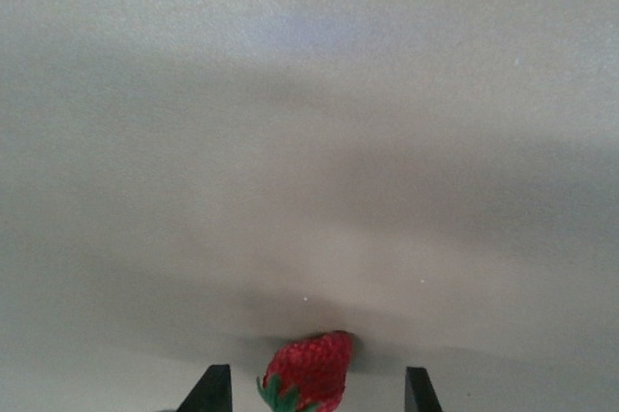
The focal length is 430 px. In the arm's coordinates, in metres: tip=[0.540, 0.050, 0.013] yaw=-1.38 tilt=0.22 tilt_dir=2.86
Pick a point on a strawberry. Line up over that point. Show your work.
Strawberry: at (300, 386)
Spot straight below the gripper: (321, 386)
Gap right in the image ~ -0.006 m
Gap up in the image ~ 0.004 m
Image right, in the arm's axes = (cos(yaw), sin(yaw)) = (cos(-1.38), sin(-1.38)) = (0.190, -0.982)
Image up, in the arm's axes = (-sin(yaw), cos(yaw)) = (0.982, 0.190)
Move = gap right * image right + gap up * image up = -0.006 * (0.190, -0.982) + 0.004 * (0.982, 0.190) = (0.003, 0.007) m
Goal = tip + move = (0.540, 0.050) + (0.003, 0.007) = (0.543, 0.057) m
Distance to move = sqrt(0.003**2 + 0.007**2) = 0.008 m
Lined up before moving (within 0.02 m)? 0.008 < 0.02, so yes
